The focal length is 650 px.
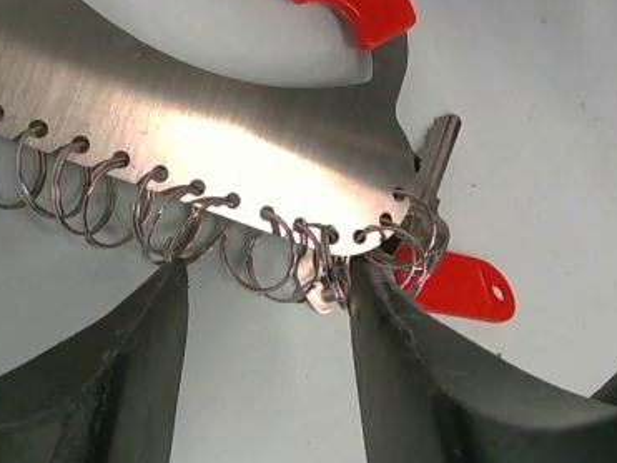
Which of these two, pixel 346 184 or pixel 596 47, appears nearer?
pixel 346 184

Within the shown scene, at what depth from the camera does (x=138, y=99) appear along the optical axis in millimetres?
162

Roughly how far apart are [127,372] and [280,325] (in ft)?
0.34

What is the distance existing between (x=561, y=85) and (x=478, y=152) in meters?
0.04

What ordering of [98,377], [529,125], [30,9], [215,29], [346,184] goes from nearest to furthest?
[98,377] < [30,9] < [215,29] < [346,184] < [529,125]

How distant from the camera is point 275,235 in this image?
0.19 m

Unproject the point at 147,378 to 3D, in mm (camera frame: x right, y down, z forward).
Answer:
(-25, 23, 102)

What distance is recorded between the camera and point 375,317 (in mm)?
115

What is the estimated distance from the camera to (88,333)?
100 mm

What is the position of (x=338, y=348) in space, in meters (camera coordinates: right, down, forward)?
(0.009, 0.036, 0.201)

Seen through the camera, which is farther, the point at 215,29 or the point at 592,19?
the point at 592,19

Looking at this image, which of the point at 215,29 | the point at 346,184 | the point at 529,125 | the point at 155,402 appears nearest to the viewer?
the point at 155,402

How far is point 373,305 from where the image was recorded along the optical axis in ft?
0.39

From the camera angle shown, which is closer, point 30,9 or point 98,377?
point 98,377

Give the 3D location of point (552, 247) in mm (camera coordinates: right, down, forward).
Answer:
(86, 5, 234)

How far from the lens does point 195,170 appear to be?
171 mm

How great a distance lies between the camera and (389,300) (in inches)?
4.69

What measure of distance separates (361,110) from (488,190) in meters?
0.06

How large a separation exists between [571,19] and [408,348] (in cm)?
17.3

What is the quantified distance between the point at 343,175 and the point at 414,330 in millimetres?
92

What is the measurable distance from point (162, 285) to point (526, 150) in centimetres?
14.5

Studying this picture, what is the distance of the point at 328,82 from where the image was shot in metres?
0.19

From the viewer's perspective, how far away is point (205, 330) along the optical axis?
18.0 centimetres
